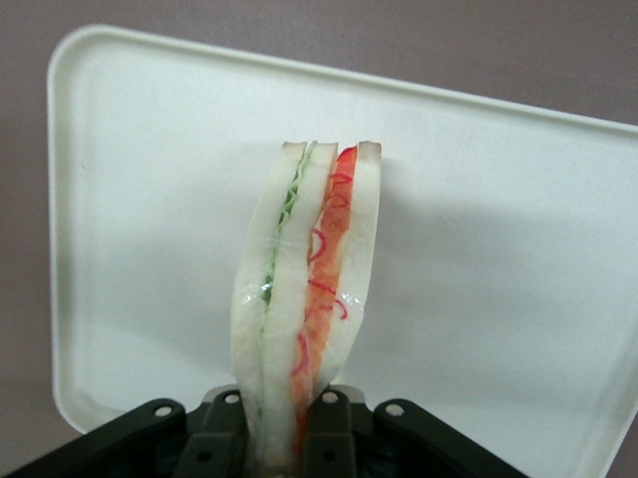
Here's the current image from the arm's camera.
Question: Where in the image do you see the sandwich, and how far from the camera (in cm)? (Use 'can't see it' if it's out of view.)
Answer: (307,299), 14 cm

